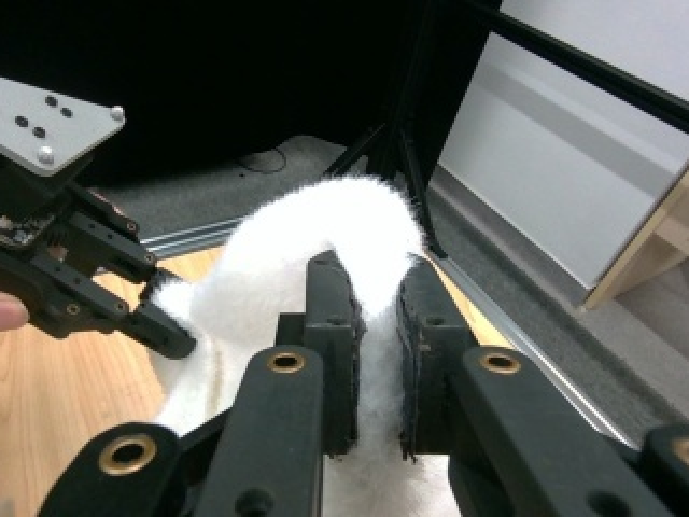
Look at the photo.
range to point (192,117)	143 centimeters
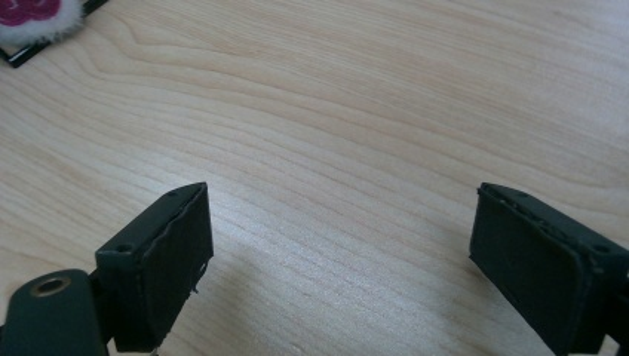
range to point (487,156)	12 centimeters
